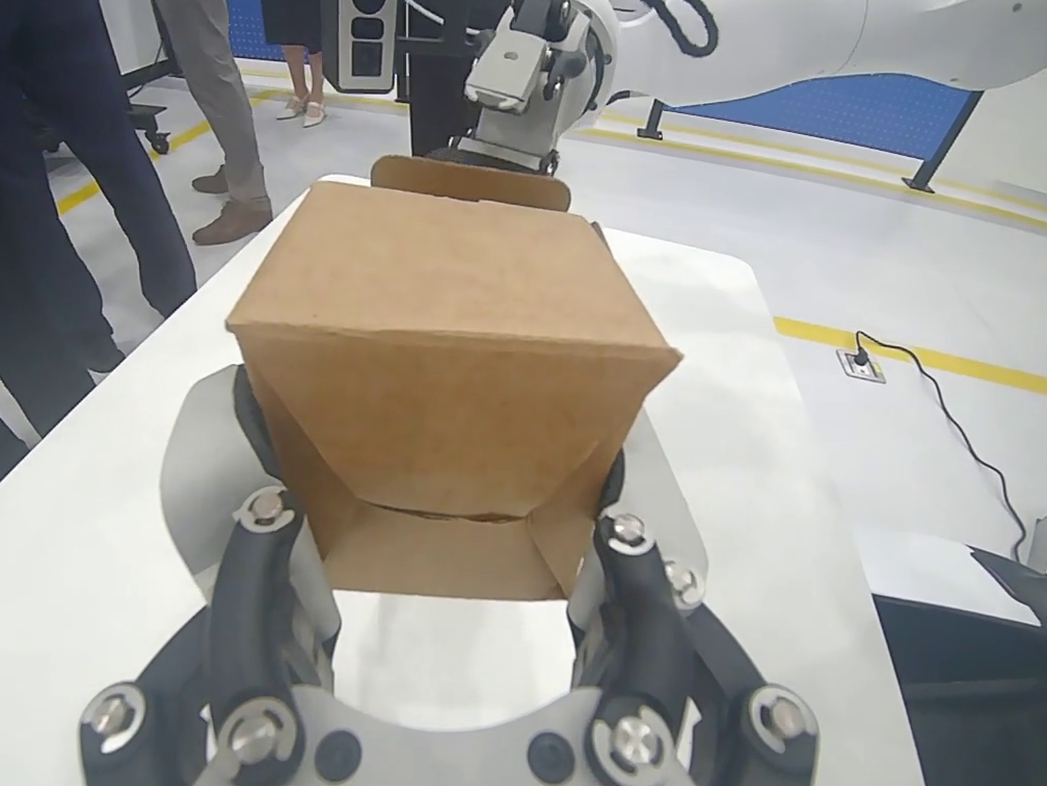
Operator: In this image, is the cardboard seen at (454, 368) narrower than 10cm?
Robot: Yep.
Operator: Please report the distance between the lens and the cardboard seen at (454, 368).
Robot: The cardboard seen at (454, 368) sits about 9cm away.
